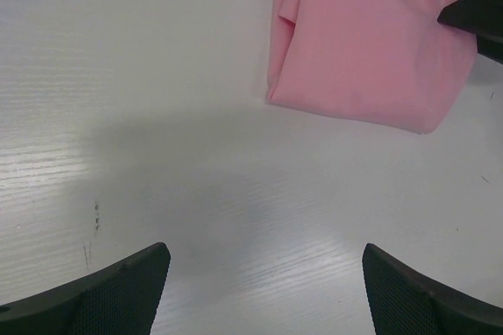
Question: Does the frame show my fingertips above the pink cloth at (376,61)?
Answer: No

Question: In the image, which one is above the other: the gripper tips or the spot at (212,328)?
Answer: The gripper tips

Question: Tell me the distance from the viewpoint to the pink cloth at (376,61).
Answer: Around 11.1 inches

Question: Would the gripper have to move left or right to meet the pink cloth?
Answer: Right

